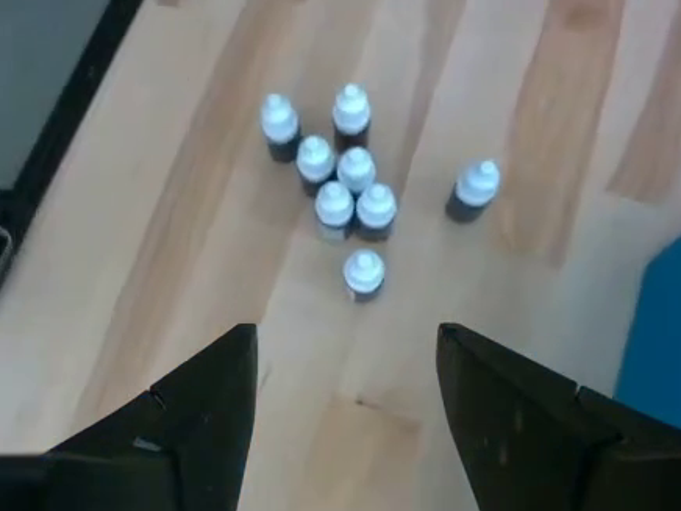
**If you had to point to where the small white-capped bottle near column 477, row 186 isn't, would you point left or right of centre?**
left

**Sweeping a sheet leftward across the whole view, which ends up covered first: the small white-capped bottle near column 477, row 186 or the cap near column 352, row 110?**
the small white-capped bottle

